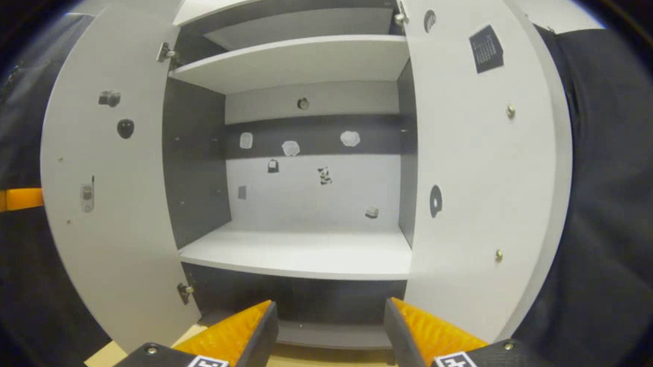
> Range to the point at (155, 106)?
The camera is 34.7 centimetres from the point at (155, 106).
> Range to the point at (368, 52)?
The camera is 37.3 centimetres from the point at (368, 52).
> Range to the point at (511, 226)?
The camera is 10.7 centimetres from the point at (511, 226).
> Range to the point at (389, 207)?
The camera is 58.4 centimetres from the point at (389, 207).
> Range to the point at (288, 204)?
The camera is 61.2 centimetres from the point at (288, 204).
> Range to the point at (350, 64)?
The camera is 43.4 centimetres from the point at (350, 64).
